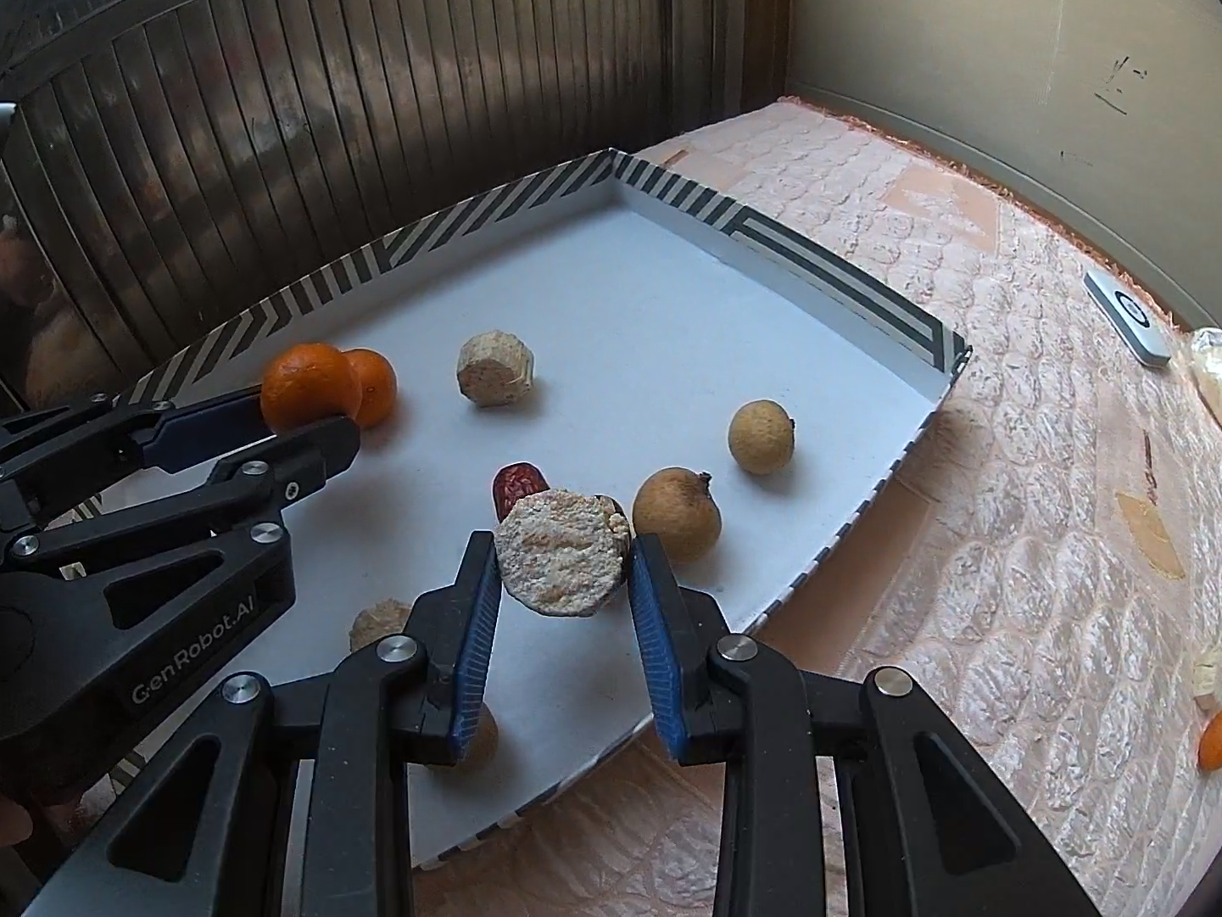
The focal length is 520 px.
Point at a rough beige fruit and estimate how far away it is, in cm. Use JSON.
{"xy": [675, 505], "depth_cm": 14.1}
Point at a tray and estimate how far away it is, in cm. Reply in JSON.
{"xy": [661, 306], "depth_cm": 23.4}
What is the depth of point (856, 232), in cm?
27.8
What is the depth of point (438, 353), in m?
0.225
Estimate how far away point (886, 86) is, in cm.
49.0
